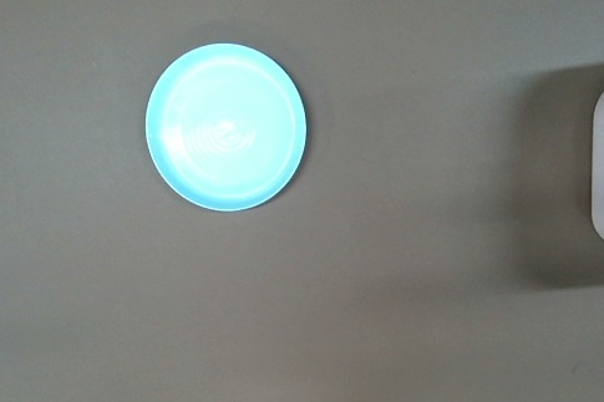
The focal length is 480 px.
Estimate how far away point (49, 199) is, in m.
0.593
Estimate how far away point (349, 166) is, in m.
0.572
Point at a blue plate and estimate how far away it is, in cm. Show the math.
Position in the image: (227, 115)
Edge pixels: (226, 44), (226, 210)
Span in the image = 210 - 44 = 166 px
Actual span ≈ 18.6 cm
Depth = focal length * actual span / span in the image = 480 * 18.6 / 166 = 53.8 cm
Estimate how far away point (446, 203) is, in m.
0.578
